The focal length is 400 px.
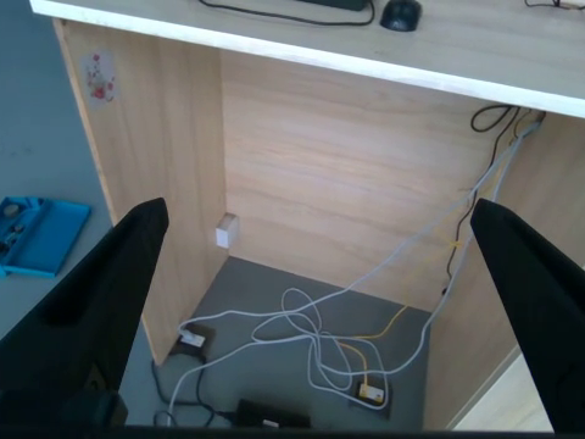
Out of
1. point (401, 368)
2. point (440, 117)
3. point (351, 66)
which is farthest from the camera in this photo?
point (401, 368)

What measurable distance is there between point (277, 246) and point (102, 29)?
86.3cm

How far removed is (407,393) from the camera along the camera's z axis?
1153 millimetres

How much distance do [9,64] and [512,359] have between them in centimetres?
261.1

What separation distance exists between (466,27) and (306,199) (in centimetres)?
69.0

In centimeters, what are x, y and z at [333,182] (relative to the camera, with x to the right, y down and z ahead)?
(12.0, -10.2, 114.1)

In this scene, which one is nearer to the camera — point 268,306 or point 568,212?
point 568,212

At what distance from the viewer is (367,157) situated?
1.066 metres

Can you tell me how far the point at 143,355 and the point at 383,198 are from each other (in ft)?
2.722

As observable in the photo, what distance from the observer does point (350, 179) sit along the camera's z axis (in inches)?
44.11

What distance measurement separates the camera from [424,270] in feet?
4.083

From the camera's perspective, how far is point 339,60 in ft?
1.509

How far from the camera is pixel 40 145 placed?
173.8 centimetres

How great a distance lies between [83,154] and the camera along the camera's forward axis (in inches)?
67.63

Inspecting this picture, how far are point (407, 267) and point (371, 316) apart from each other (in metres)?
0.204

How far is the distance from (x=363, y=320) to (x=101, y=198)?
42.31 inches

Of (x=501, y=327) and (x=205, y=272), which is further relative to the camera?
(x=205, y=272)

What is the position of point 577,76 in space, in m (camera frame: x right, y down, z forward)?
(0.331, -0.166, 0.467)

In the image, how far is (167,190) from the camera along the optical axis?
3.090 ft

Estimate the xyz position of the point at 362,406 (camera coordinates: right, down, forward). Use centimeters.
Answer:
(20.1, 52.8, 112.6)

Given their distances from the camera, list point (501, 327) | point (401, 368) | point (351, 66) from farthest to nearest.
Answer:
point (401, 368), point (501, 327), point (351, 66)

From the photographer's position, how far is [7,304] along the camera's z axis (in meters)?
1.241

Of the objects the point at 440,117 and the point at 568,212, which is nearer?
the point at 568,212
